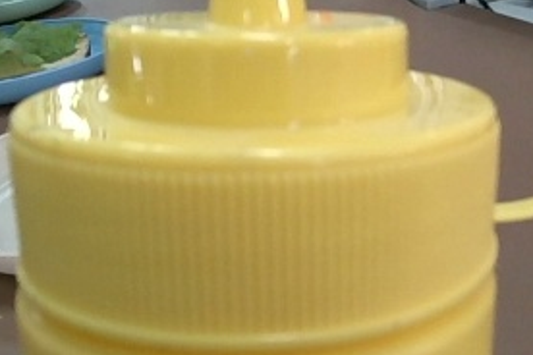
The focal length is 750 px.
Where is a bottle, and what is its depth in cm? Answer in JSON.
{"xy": [253, 205], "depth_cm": 6.5}
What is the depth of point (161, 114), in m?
0.07
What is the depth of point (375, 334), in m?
0.07
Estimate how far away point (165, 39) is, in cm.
7.0
